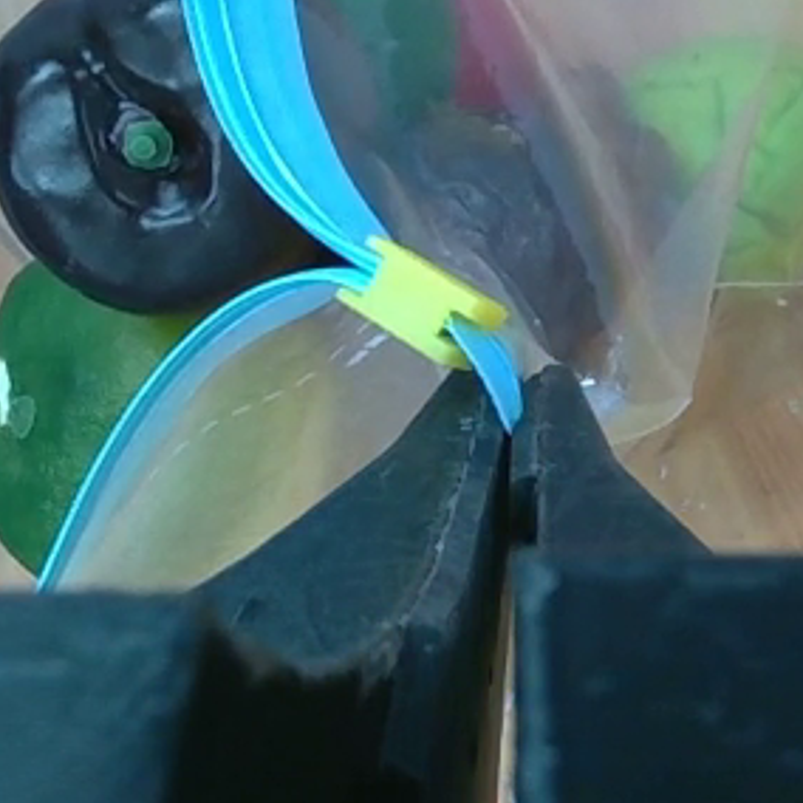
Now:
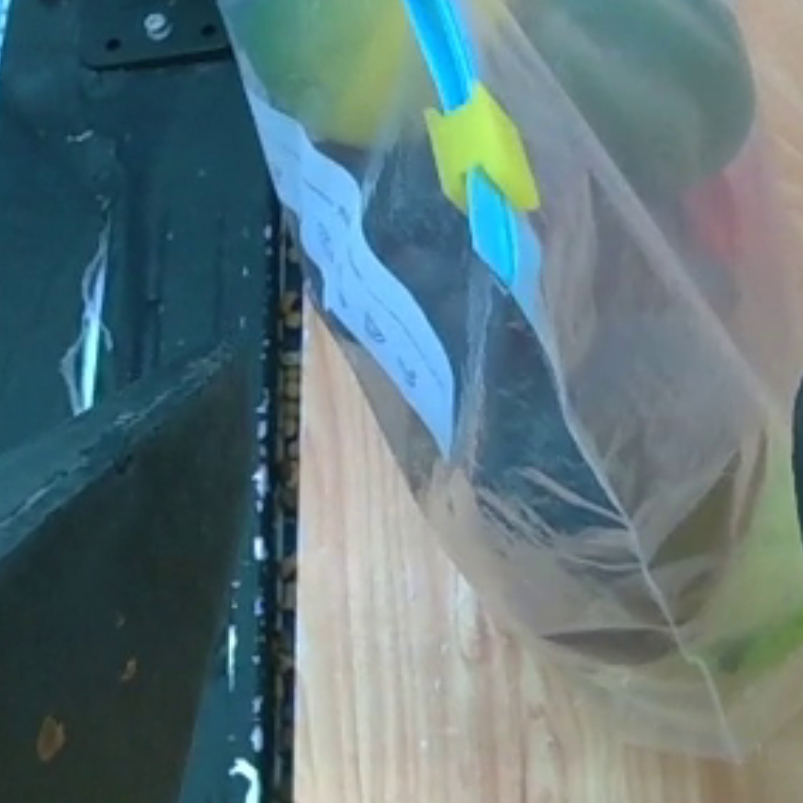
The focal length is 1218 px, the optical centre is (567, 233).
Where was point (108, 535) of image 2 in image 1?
on the gripper
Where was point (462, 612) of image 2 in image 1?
out of view
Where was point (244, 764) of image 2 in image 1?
out of view
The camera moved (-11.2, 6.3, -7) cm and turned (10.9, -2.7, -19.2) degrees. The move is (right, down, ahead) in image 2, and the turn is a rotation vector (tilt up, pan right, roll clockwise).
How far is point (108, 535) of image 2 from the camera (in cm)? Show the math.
In image 1: it moves with the camera, so can't triangulate
Depth by eye: about 10.2 cm
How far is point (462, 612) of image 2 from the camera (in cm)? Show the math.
In image 1: out of view, so can't triangulate
Depth by eye: about 37.9 cm
